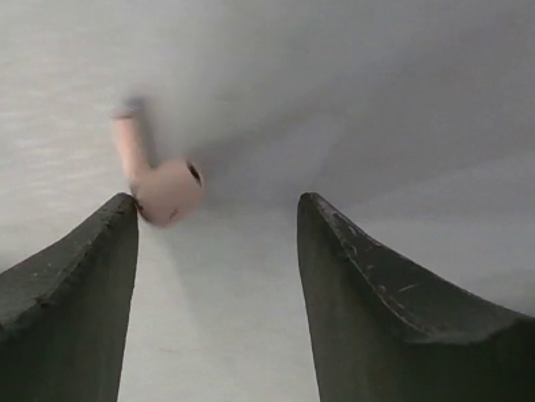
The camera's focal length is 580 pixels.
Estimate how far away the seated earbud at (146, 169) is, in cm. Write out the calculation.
True size ≈ 2.8 cm
Edge pixels: (114, 137), (190, 212)
Size in pixels = √((190 − 114)² + (212 − 137)²) = 107 px
Distance from the camera = focal length × true size ÷ size in pixels = 580 × 2.8 ÷ 107 = 15.2 cm
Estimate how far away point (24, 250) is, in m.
0.163
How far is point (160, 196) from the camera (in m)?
0.150
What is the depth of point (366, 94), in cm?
13.8
